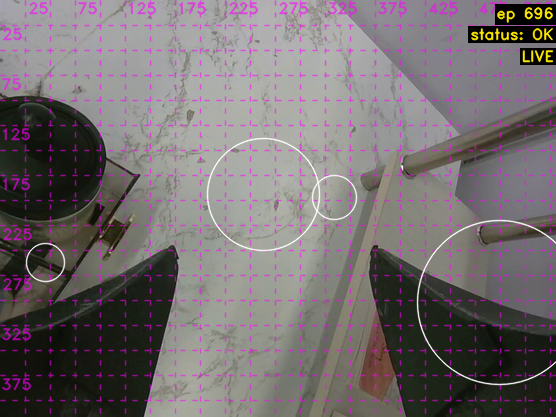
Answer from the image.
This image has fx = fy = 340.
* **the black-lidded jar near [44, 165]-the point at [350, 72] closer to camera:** The black-lidded jar near [44, 165]
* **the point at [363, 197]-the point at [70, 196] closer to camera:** The point at [70, 196]
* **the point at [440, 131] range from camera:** 58.2cm
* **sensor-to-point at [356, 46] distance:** 51.1cm
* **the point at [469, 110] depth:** 58.0cm
